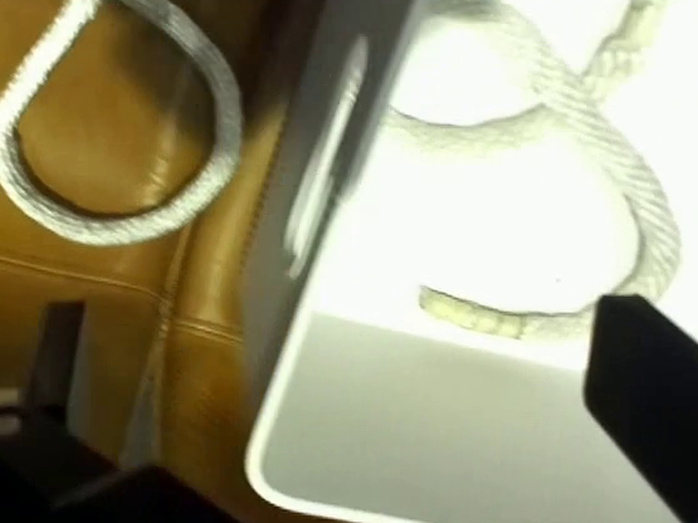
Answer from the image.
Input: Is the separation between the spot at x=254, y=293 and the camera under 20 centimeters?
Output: nope
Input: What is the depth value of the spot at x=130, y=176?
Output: around 48.9 centimeters
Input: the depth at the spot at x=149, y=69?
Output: around 46.6 centimeters
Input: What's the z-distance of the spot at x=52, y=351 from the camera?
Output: around 12.8 centimeters
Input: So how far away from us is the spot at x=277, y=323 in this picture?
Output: around 40.1 centimeters
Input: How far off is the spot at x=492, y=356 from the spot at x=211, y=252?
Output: around 17.4 centimeters
